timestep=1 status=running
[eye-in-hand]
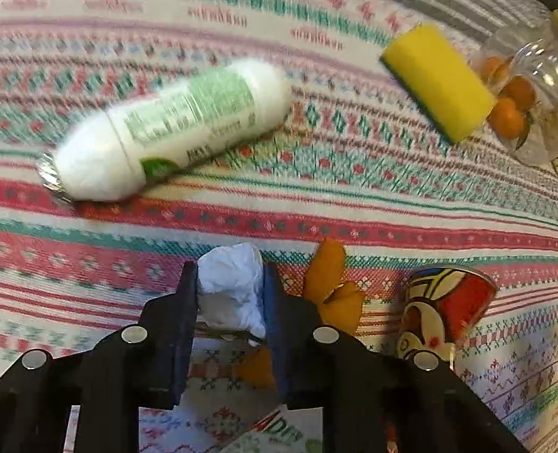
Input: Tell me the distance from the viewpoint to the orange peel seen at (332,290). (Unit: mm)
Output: ~149 millimeters
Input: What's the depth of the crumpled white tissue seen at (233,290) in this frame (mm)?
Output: ~117 millimeters
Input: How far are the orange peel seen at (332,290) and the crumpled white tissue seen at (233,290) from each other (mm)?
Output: ~52 millimeters
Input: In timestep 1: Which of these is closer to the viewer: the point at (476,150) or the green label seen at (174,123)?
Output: the green label seen at (174,123)
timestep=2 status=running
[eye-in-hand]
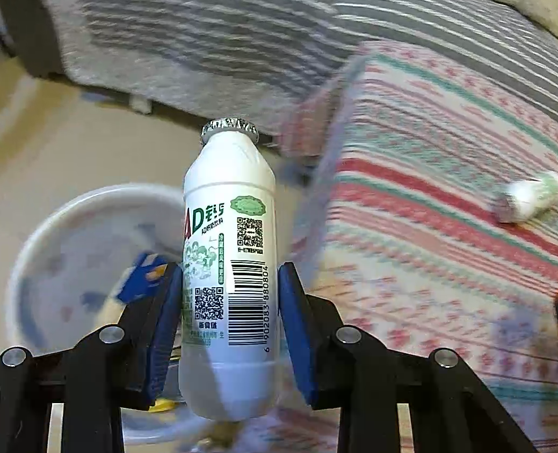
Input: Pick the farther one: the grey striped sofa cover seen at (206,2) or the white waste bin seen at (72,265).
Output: the grey striped sofa cover
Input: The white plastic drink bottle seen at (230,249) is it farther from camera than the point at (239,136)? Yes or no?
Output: no
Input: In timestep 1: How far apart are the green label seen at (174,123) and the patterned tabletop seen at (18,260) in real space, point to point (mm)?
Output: ~93 millimeters
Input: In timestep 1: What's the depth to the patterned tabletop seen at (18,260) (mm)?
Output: ~112 millimeters
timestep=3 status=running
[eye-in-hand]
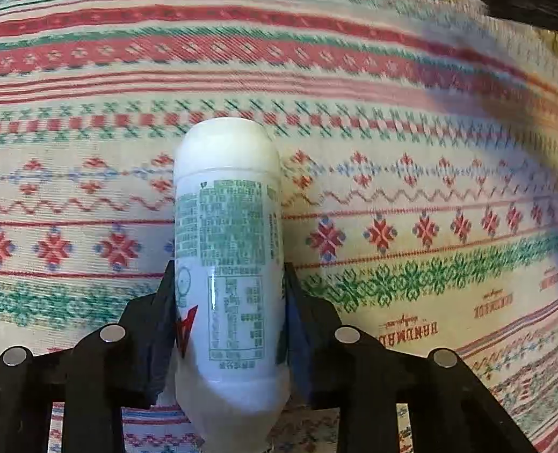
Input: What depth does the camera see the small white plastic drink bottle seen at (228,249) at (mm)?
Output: ~98 millimeters
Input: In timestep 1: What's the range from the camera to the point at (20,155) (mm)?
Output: ~122 millimeters
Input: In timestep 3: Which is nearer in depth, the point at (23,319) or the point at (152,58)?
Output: the point at (23,319)
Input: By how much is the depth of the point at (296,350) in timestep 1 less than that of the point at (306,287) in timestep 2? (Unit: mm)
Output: 149 millimeters
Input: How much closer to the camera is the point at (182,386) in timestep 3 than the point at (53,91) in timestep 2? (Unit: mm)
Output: 557 millimeters
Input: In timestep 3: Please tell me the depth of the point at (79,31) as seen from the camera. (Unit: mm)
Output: ~127 millimeters
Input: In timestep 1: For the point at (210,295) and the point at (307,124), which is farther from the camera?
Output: the point at (307,124)
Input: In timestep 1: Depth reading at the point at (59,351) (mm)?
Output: ~110 millimeters
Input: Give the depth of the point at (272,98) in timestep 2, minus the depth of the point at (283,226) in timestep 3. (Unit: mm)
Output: 380 millimeters
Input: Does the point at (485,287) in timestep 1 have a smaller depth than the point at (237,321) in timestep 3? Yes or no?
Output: no
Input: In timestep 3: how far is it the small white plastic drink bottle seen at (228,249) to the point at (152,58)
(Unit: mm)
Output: ~105 millimeters
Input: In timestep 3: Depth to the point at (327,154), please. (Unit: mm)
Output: ~149 millimeters
